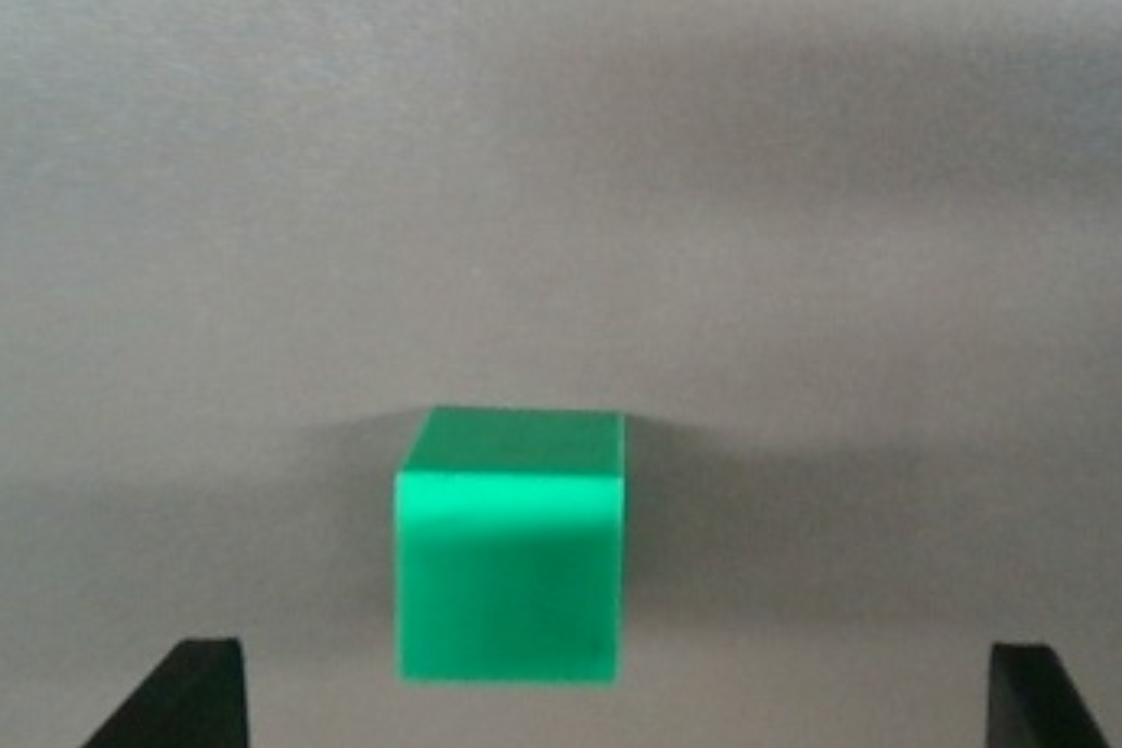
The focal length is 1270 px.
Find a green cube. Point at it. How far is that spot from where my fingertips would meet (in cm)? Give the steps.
Where the fingertips would meet: pixel (620, 724), depth: about 16.4 cm
Green cube: pixel (512, 544), depth: about 18.7 cm
Ahead = object depth - fingertip depth = 18.7 - 16.4 = 2.3 cm
Right of the fingertips: about -1.7 cm
Down from the fingertips: about -1.8 cm
Straight-line distance = sqrt(ahead^2 + right^2 + down^2) = sqrt(2.3^2 + (-1.7)^2 + (-1.8)^2) = 3.4 cm
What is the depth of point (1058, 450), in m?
0.232
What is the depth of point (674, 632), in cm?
23.6
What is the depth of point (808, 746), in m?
0.241
